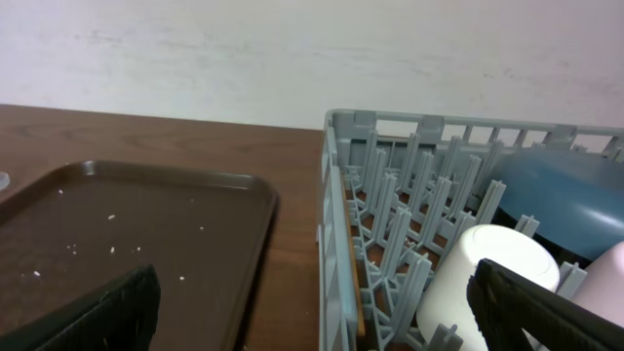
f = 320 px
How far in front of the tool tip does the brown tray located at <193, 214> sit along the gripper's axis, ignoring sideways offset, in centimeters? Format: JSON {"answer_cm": 24.6}
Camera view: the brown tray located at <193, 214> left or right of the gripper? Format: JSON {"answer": "left"}
